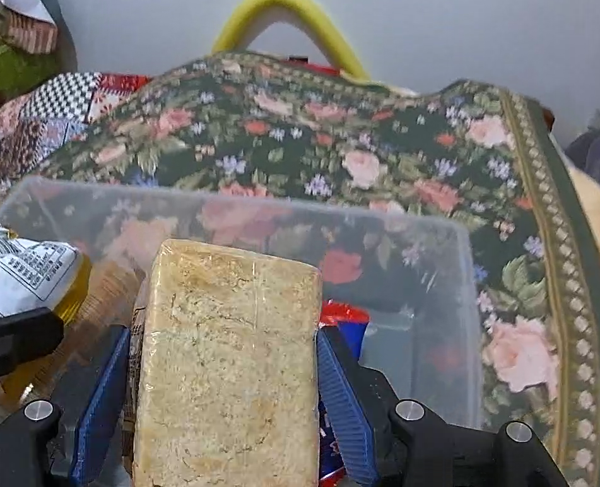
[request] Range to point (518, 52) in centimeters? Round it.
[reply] ~109 centimeters
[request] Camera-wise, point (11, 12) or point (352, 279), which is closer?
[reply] point (352, 279)
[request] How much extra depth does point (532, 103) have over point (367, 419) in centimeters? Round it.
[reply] ~35 centimeters
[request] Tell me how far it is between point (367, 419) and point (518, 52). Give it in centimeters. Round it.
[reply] ~145 centimeters
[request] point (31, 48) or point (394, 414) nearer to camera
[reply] point (394, 414)
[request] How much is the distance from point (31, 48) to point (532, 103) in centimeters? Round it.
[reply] ~156 centimeters
